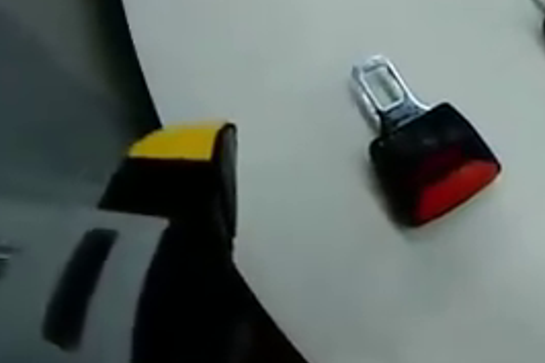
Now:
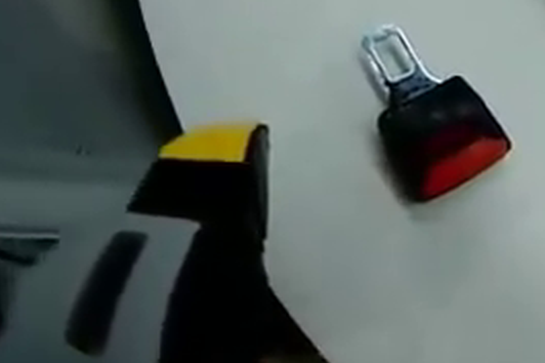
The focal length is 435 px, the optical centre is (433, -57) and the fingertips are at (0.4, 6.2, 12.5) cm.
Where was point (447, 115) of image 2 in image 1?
[437, 141]
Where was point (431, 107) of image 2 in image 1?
[421, 134]
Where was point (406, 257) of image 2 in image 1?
[399, 278]
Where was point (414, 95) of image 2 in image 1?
[404, 122]
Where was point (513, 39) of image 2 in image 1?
[498, 67]
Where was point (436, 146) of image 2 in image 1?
[427, 170]
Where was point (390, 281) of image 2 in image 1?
[386, 303]
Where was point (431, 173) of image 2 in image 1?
[423, 197]
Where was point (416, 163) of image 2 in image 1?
[409, 188]
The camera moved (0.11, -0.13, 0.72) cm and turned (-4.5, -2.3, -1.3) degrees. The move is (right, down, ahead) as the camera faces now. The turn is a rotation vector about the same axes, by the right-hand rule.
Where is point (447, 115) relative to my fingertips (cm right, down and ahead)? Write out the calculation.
In image 1: (437, 141)
Lens distortion: too large to triangulate
Estimated depth ≈ 18.2 cm
Right of the camera ≈ 0.6 cm
Down from the camera ≈ 7.6 cm
Offset = (right, down, depth) - fingertips = (0.6, 7.6, 18.2) - (0.4, 6.2, 12.5) = (0.2, 1.4, 5.7) cm
Between the fingers? no
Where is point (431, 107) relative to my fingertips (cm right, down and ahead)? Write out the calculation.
In image 1: (421, 134)
Lens distortion: too large to triangulate
Estimated depth ≈ 18.4 cm
Right of the camera ≈ -0.1 cm
Down from the camera ≈ 7.3 cm
Offset = (right, down, depth) - fingertips = (-0.1, 7.3, 18.4) - (0.4, 6.2, 12.5) = (-0.5, 1.1, 5.9) cm
Between the fingers? no
